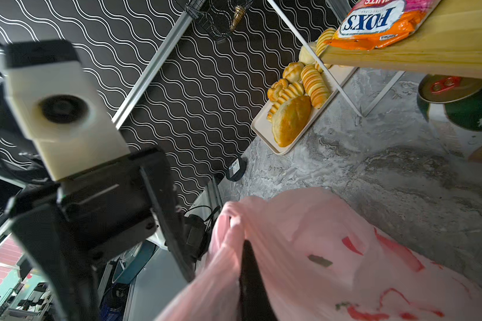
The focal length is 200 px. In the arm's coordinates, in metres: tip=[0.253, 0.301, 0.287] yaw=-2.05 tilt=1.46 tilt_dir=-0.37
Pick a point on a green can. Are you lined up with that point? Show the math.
Green can: pixel (464, 107)
Going straight down, the gripper lands: below the image
Error right in the image ~ 0.167 m
Error up in the image ~ 0.130 m
Image right, in the arm's axes = (cos(yaw), sin(yaw)) = (cos(-2.05), sin(-2.05)) = (-0.461, -0.887)
Image up, in the arm's axes = (-sin(yaw), cos(yaw)) = (0.887, -0.461)
Move = error right * image right + error up * image up = 0.167 * (-0.461, -0.887) + 0.130 * (0.887, -0.461) = (0.038, -0.208) m
Goal = tip + move = (0.253, 0.301) + (0.038, -0.208) = (0.291, 0.093) m
Distance to move = sqrt(0.038**2 + (-0.208)**2) = 0.211 m
Lined up (within 0.02 m)? 0.211 >= 0.02, so no
